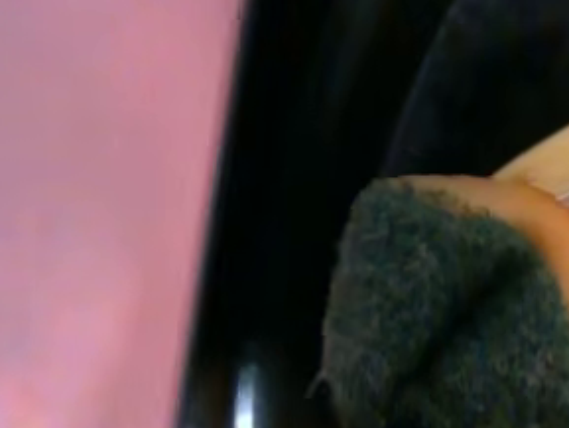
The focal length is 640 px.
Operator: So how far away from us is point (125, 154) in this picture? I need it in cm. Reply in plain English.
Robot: The depth of point (125, 154) is 12.8 cm.
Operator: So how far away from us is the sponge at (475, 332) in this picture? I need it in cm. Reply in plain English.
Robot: The depth of the sponge at (475, 332) is 8.6 cm.
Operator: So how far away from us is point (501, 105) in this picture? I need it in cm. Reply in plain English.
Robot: The depth of point (501, 105) is 10.2 cm.
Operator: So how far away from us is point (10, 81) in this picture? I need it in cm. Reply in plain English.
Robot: The depth of point (10, 81) is 13.2 cm.
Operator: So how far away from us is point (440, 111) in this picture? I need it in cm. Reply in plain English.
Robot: The depth of point (440, 111) is 10.5 cm.
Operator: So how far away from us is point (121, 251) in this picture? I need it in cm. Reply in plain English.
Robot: The depth of point (121, 251) is 13.2 cm.
